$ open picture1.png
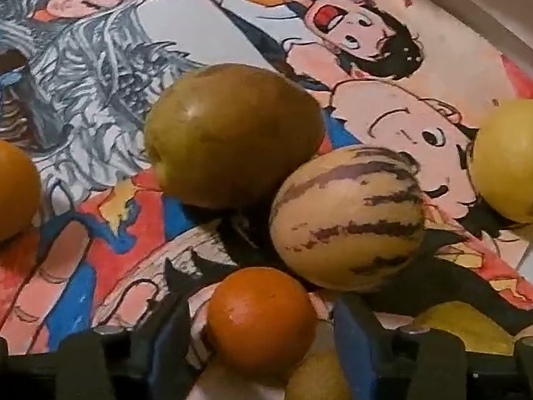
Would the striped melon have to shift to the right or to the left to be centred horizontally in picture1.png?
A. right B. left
B

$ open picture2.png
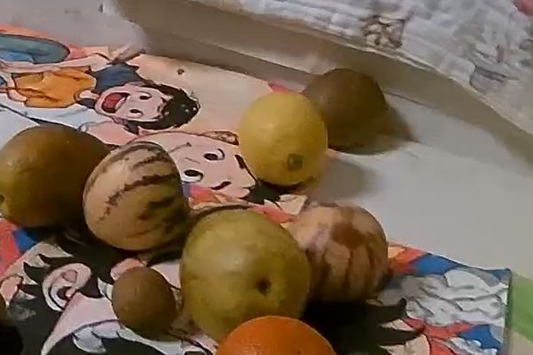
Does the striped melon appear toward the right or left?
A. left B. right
A

